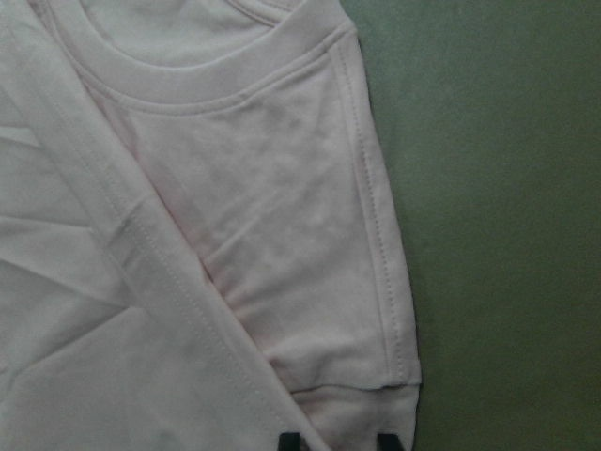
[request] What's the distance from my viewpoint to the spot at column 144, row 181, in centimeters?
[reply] It's roughly 18.4 cm from the lens.
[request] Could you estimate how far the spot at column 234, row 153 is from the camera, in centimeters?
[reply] Approximately 17.9 cm.
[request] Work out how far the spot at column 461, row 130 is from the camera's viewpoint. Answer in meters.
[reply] Estimated at 0.158 m.
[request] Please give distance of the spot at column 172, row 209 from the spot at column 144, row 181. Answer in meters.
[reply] Approximately 0.016 m.
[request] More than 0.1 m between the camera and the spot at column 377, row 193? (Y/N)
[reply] Y
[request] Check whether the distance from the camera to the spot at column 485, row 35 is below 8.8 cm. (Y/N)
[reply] N
